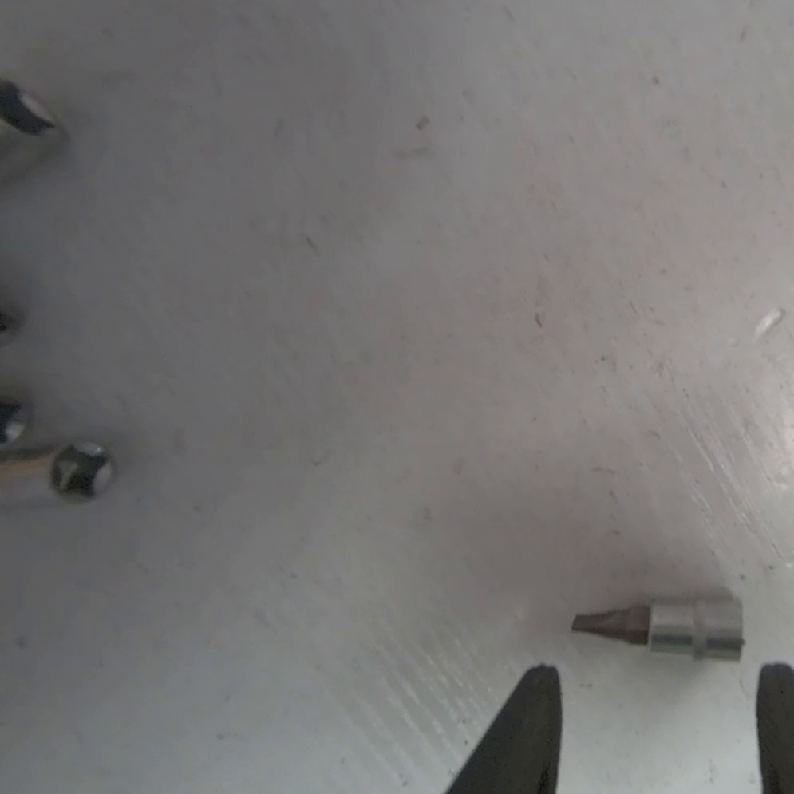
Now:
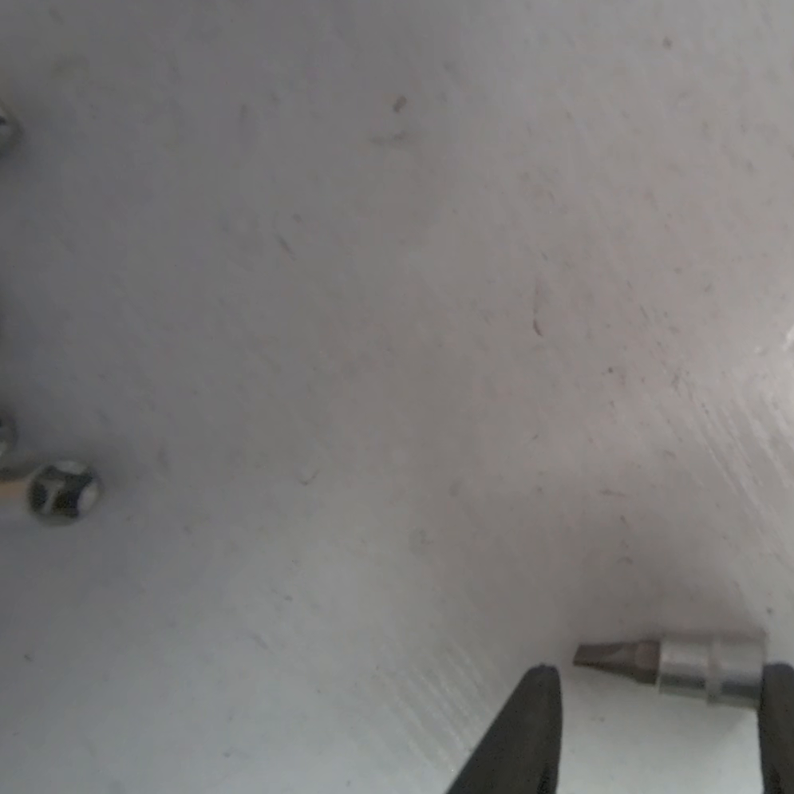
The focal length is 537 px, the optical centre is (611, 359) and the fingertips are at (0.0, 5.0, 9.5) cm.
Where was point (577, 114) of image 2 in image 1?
[578, 137]
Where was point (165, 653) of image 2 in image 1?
[167, 633]
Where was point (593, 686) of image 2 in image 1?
[583, 653]
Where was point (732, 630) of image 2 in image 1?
[711, 593]
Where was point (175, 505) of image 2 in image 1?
[188, 485]
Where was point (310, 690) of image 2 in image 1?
[309, 667]
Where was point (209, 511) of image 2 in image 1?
[221, 491]
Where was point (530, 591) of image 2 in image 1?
[527, 563]
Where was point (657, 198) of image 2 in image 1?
[646, 209]
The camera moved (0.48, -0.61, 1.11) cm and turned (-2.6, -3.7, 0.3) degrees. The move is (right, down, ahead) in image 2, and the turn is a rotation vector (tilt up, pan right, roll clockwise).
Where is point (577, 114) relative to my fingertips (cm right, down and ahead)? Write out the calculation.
Same point in image 1: (578, 137)
Lens distortion: small
Corrected for the turn = (578, 137) rotated by (2.6, 3.7, -0.3) degrees = (611, 108)
Disparity in x = 611 - 577 = 34 px
Pixels from centre = 611 - 611 = 0 px
Depth = (focal length * move right - pixels from centre * move ahead) / disparity = (537 * 0.48 - 0 * 1.11) / 34 = (257.76 - 0) / 34 = 257.76 / 34 = 7.6 cm
Right of the camera ≈ -0.5 cm
Down from the camera ≈ -3.3 cm
Offset = (right, down, depth) - fingertips = (-0.5, -3.3, 7.6) - (0.0, 5.0, 9.5) = (-0.5, -8.3, -1.9) cm
Between the fingers? no
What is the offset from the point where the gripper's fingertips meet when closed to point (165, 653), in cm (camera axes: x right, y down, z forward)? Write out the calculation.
Same point in image 1: (167, 633)
Lens distortion: small
Corrected for the turn = (167, 633) rotated by (2.6, 3.7, -0.3) degrees = (232, 593)
Disparity in x = 232 - 165 = 67 px
Pixels from centre = 232 - 611 = -379 px
Depth = (focal length * move right - pixels from centre * move ahead) / disparity = (537 * 0.48 - (-379) * 1.11) / 67 = (257.76 - (-420.69)) / 67 = 678.45 / 67 = 10.1 cm
Right of the camera ≈ -8.5 cm
Down from the camera ≈ 5.2 cm
Offset = (right, down, depth) - fingertips = (-8.5, 5.2, 10.1) - (0.0, 5.0, 9.5) = (-8.5, 0.2, 0.6) cm
Between the fingers? no
